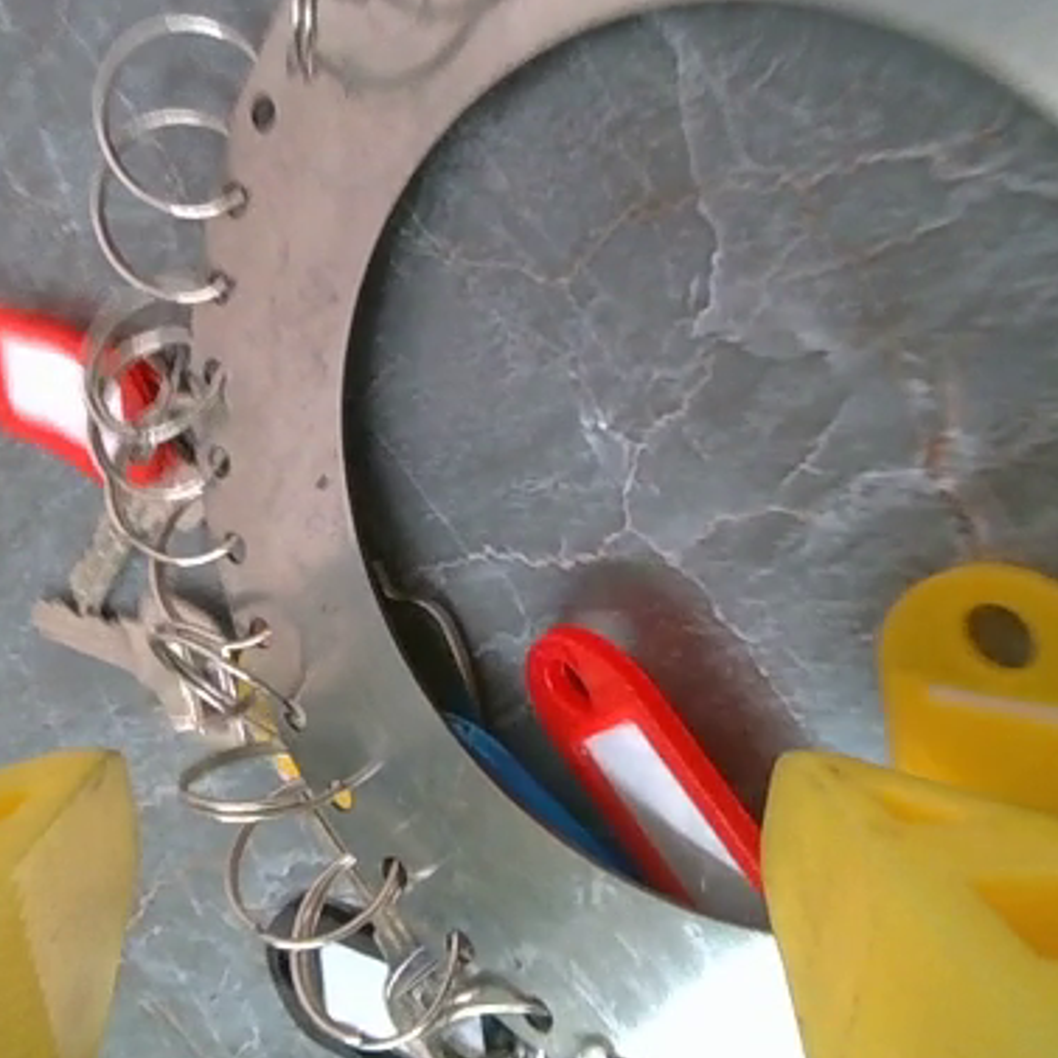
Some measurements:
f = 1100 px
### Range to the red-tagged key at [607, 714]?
4.6 in

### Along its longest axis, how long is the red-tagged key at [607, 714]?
1.3 in

